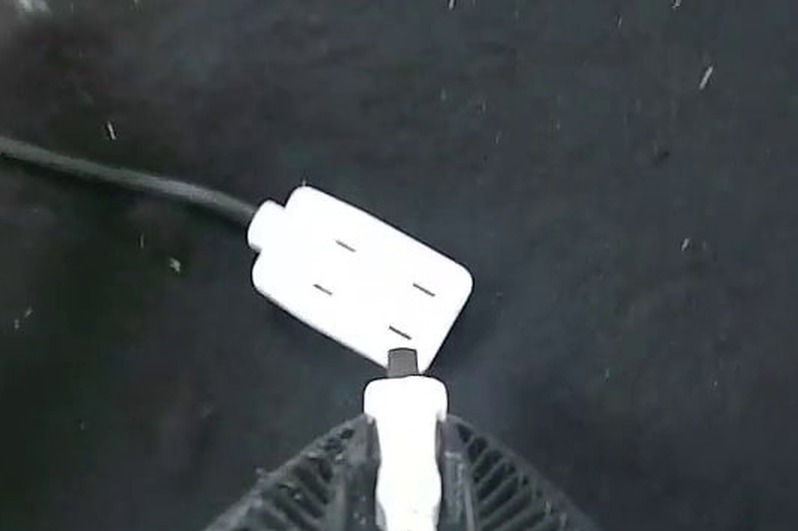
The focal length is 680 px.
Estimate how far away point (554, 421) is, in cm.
18.7
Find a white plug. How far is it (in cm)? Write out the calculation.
Location: (370, 287)
Edge pixels: (253, 221), (448, 330)
Size in pixels = sqrt((448 - 253)^2 + (330 - 221)^2) = 223 px
True size ≈ 5.6 cm
Depth = focal length * true size / size in pixels = 680 * 5.6 / 223 = 17.1 cm
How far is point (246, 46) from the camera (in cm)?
17.8
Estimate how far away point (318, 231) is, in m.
0.166
